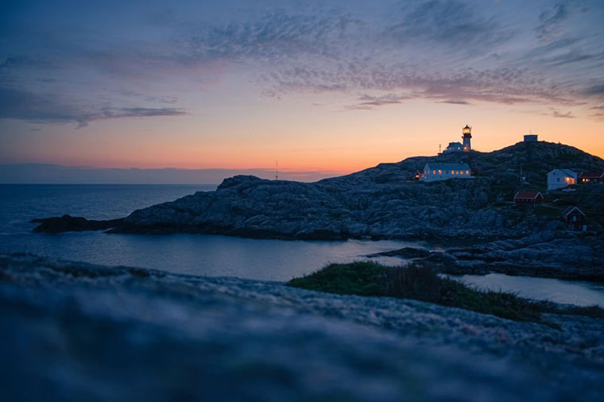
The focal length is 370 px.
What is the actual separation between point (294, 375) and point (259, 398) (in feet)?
2.42

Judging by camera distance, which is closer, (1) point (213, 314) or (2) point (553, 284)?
(1) point (213, 314)

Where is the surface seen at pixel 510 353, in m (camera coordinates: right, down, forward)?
(4.48, 3.28, 7.87)

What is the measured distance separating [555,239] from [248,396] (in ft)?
239

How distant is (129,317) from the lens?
599cm

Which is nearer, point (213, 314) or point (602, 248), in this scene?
point (213, 314)

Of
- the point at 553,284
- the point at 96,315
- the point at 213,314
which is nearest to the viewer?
the point at 96,315

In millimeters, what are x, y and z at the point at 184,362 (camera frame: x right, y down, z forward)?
(-1617, 2231, 5055)

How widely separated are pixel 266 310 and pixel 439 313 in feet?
19.5

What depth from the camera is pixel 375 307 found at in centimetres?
1093

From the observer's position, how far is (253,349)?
5.69 m

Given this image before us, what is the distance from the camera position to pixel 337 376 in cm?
531

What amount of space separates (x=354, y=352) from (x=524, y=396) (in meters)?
2.69

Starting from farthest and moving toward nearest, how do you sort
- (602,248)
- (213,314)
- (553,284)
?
(602,248) > (553,284) > (213,314)

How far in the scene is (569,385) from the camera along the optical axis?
661 centimetres

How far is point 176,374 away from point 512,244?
224 feet

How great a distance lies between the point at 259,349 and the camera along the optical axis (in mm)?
5773

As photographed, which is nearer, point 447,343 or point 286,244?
point 447,343

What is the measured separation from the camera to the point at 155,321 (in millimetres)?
6012

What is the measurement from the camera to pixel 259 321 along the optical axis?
702 cm

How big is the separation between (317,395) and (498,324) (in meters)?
8.54

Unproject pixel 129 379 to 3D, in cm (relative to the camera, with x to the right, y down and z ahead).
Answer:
(-214, 221, 454)

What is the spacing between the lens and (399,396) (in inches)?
197
